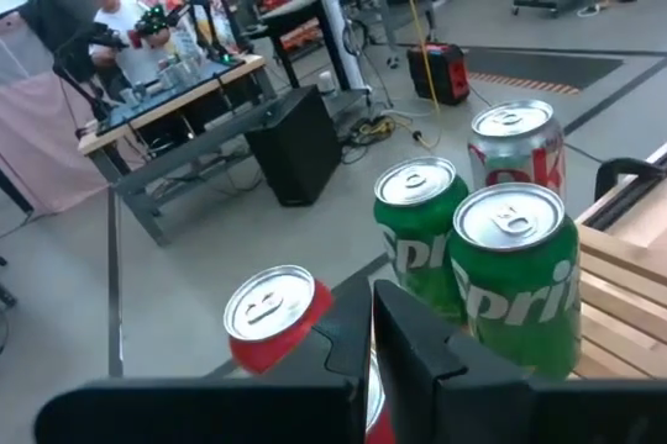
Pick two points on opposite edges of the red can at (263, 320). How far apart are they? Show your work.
Real size ≈ 5.9 cm
Endpoints: (231, 353), (310, 275)
Apparent size = √((310 - 231)² + (353 - 275)²) = 111 px
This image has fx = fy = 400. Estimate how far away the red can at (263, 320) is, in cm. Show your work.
Distance = focal length · real size / apparent size = 400 · 5.9 / 111 = 21.3 cm
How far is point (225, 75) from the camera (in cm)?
246.6
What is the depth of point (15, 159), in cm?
362.4
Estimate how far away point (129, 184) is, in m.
2.489
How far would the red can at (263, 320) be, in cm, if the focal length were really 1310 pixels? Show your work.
Distance = focal length · real size / apparent size = 1310 · 5.9 / 111 = 69.6 cm
